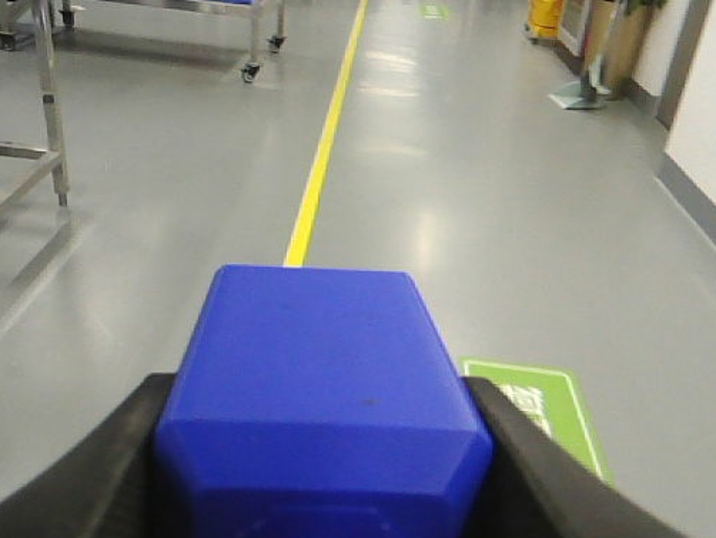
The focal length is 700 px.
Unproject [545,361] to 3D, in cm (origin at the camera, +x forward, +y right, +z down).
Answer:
(186.7, 48.4, 24.0)

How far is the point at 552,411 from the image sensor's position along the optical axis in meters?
1.69

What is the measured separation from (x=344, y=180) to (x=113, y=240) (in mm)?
959

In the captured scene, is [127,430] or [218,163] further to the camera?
[218,163]

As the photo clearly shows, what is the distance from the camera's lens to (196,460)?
94 mm

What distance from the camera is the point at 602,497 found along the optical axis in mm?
86

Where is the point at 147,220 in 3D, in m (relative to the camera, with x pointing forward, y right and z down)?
(2.303, -0.694, -0.160)

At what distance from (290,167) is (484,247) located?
87.8 centimetres

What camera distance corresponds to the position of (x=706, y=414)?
175.5 cm

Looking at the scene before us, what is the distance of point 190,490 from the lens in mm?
90

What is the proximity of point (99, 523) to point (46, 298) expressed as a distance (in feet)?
6.41

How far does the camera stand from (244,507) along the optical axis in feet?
0.34

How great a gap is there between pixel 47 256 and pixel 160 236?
0.34 metres

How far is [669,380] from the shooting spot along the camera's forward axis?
1.86m

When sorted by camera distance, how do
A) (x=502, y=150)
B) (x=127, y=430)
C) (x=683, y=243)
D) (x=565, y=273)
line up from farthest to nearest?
(x=502, y=150) > (x=683, y=243) > (x=565, y=273) > (x=127, y=430)

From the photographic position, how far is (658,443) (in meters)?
1.64

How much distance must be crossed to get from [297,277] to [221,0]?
386.1cm

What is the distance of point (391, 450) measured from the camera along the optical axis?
0.10m

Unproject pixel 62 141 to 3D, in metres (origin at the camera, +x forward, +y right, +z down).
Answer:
(2.225, -0.949, -0.408)

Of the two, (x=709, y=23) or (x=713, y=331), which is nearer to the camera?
(x=713, y=331)

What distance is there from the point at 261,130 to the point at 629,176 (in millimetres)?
1616

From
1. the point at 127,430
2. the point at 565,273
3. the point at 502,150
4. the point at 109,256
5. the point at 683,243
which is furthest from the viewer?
the point at 502,150

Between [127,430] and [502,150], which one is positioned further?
[502,150]
